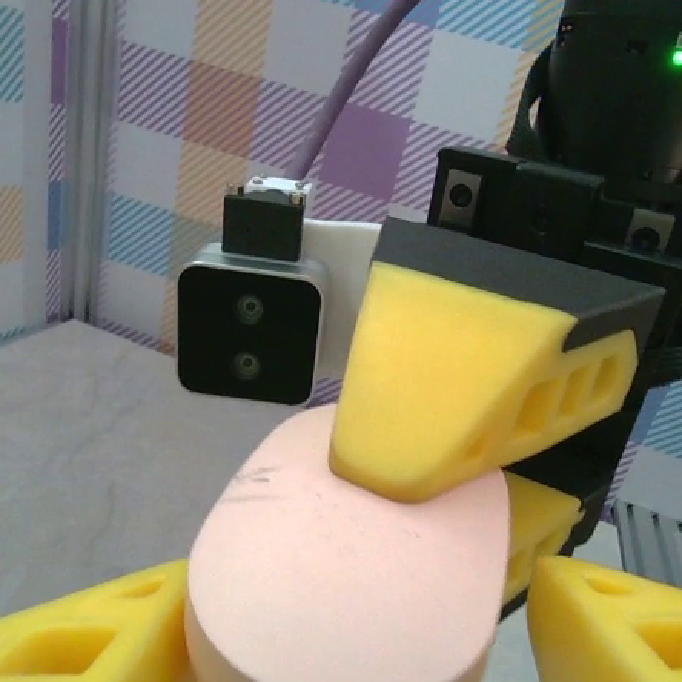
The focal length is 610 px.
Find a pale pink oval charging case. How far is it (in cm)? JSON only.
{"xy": [344, 605], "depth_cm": 6.9}
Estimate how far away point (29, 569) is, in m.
0.425
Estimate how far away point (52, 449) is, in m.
0.544
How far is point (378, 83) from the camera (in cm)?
63.5
